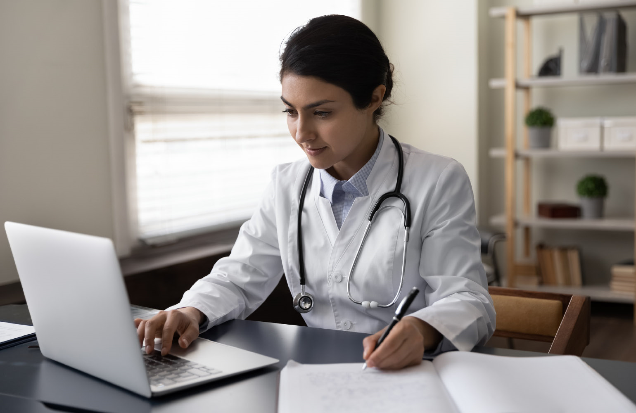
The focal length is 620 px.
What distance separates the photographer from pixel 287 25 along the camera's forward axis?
3076 mm

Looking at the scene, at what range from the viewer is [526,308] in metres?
1.42

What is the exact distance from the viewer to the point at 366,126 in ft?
4.64

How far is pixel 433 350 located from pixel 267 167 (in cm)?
211

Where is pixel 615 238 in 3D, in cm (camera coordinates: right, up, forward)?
(179, -19, 373)

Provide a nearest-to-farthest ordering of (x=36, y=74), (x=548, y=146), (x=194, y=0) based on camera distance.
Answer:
(x=36, y=74), (x=194, y=0), (x=548, y=146)

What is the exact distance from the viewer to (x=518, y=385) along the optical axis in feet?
2.75

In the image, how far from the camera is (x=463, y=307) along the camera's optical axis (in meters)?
1.12

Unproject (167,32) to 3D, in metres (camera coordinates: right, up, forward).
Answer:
(-0.60, 0.69, 2.45)

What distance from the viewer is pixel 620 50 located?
333 centimetres

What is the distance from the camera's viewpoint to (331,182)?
142cm

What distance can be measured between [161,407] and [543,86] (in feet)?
11.4

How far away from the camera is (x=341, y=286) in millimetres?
1319

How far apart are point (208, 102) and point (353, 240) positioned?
5.04 feet

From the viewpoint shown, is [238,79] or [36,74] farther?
[238,79]

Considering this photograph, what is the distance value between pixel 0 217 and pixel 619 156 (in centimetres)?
294

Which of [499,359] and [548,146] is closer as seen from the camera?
[499,359]

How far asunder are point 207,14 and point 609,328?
8.51 ft

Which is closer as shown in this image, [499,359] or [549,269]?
[499,359]

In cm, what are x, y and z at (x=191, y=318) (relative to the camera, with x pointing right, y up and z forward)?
(-23, -21, 114)

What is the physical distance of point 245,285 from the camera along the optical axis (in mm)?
1396

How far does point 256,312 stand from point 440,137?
75.1 inches

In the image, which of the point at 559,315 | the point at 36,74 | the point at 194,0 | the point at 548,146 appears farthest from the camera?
the point at 548,146
